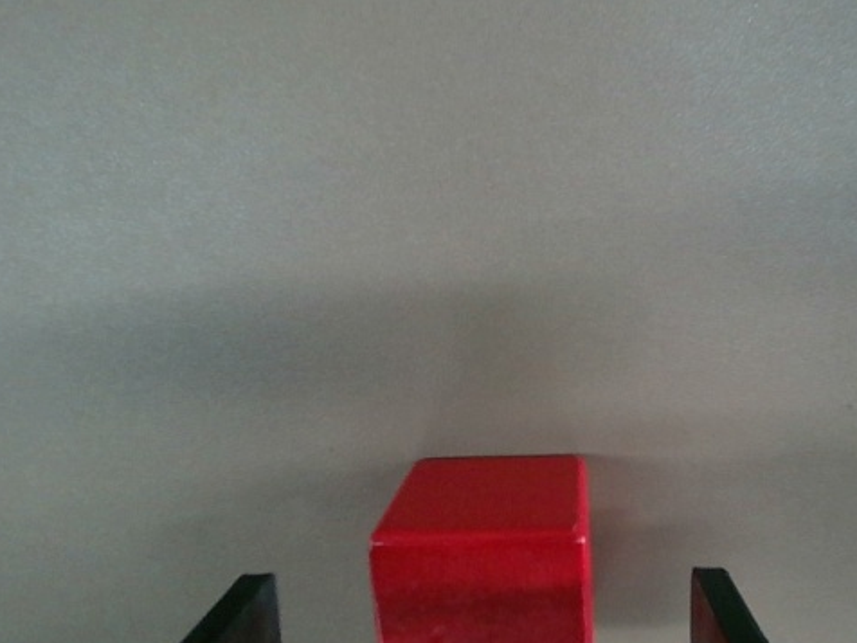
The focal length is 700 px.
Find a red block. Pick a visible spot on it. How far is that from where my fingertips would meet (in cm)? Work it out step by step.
Where the fingertips would meet: pixel (489, 585), depth ≈ 16.4 cm
Red block: pixel (481, 548), depth ≈ 15.4 cm
Ahead = object depth - fingertip depth = 15.4 - 16.4 = -1.0 cm
Right of the fingertips ≈ -0.1 cm
Down from the fingertips ≈ -1.2 cm
Total distance = √(ahead² + right² + down²) = √((-1.0)² + (-0.1)² + (-1.2)²) = 1.6 cm
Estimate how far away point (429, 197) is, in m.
0.185
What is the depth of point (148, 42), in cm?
18.1
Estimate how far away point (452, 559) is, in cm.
15.4
